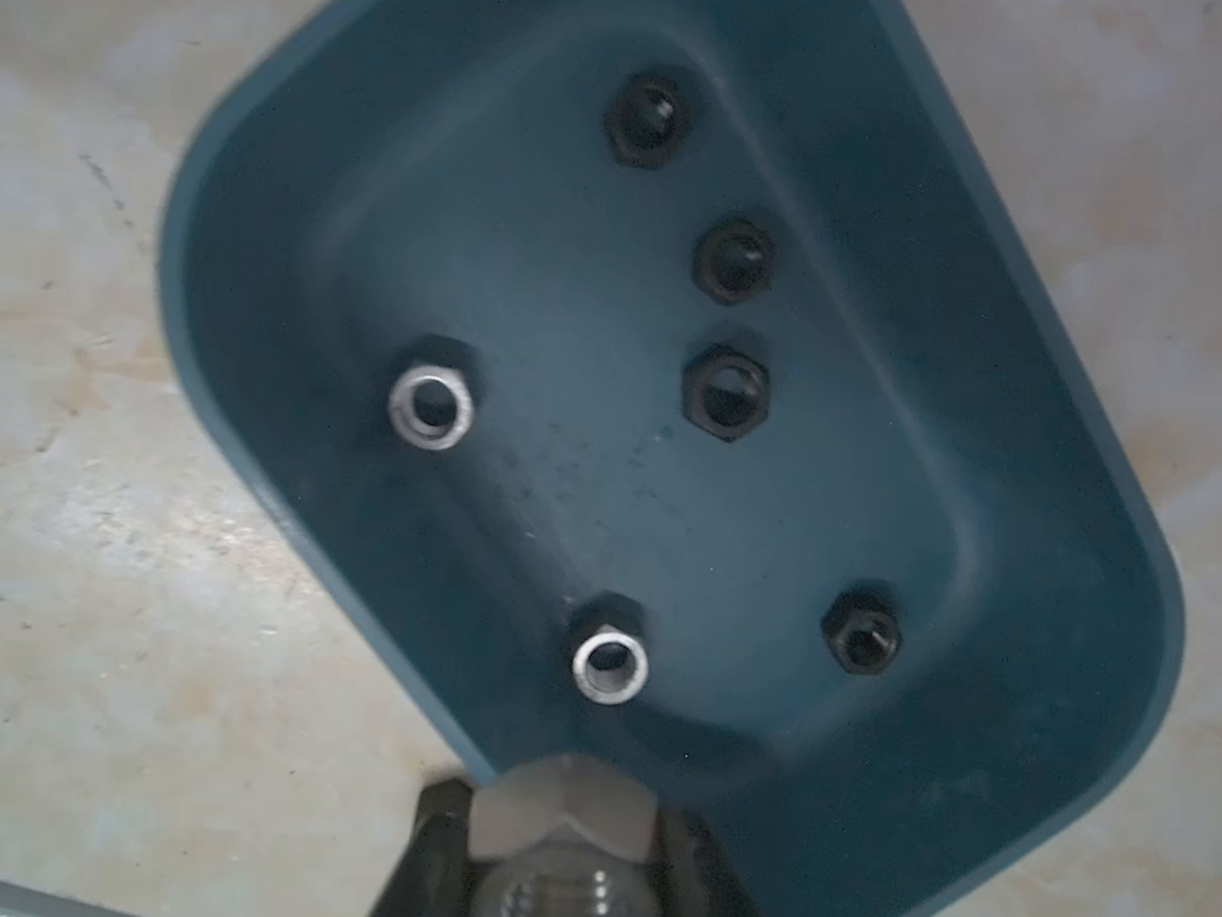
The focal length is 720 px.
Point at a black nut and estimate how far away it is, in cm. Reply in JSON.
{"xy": [726, 384], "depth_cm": 22.0}
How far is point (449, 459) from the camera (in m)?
0.224
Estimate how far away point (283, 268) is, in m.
0.196
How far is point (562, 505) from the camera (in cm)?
23.1
